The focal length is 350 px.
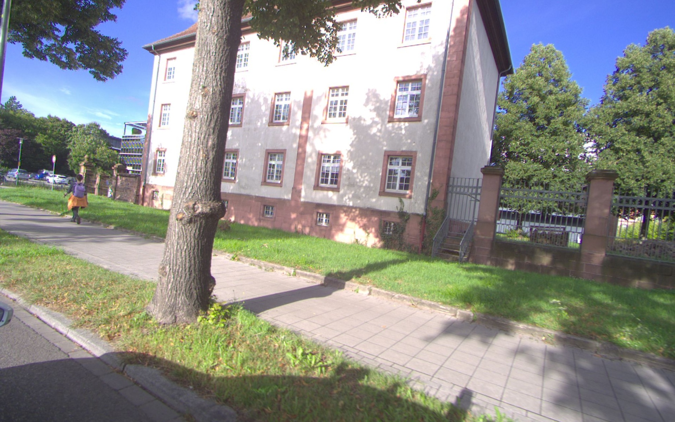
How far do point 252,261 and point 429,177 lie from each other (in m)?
9.56

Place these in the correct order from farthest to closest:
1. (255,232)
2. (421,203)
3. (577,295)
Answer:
(421,203) > (255,232) > (577,295)

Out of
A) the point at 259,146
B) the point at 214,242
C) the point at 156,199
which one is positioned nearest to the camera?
the point at 214,242

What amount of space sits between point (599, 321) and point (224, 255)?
24.8ft

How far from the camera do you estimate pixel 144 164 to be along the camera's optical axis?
26.5 meters

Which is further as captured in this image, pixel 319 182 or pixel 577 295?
pixel 319 182

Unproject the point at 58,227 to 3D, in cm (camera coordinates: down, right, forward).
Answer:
(20, -859, 1064)

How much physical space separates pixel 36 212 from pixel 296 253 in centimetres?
1177

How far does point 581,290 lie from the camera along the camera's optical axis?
806 cm

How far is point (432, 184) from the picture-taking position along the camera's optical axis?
14.8 metres

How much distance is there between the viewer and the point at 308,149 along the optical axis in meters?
18.4

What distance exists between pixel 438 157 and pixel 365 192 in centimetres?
370

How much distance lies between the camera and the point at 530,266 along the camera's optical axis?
41.8 ft

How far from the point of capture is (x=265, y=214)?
19913 millimetres

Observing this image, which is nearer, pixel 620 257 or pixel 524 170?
pixel 620 257

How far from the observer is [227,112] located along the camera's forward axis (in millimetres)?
3679

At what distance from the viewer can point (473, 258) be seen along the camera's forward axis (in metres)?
13.8

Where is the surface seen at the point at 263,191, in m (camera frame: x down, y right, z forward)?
(-1.62, -4.33, 19.93)

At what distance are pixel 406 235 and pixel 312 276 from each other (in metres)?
9.05

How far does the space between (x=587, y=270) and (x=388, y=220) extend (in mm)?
7577

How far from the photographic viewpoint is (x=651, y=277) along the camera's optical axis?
11.0 m

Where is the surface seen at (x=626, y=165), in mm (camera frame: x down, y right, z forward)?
(-3632, 19770, 23878)

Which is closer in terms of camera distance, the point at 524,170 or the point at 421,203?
the point at 421,203
